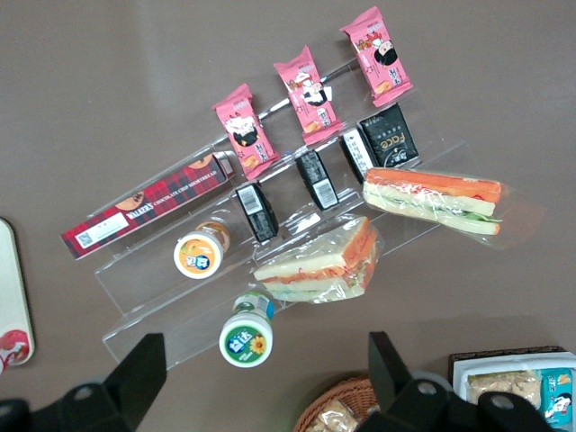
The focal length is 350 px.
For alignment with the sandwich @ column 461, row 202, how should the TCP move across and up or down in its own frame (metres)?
right: 0.170 m / up: 0.043 m
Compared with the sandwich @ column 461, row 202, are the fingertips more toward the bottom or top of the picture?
bottom
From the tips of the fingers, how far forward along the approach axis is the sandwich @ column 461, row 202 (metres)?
0.183 m
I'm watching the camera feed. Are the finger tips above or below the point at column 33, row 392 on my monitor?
above
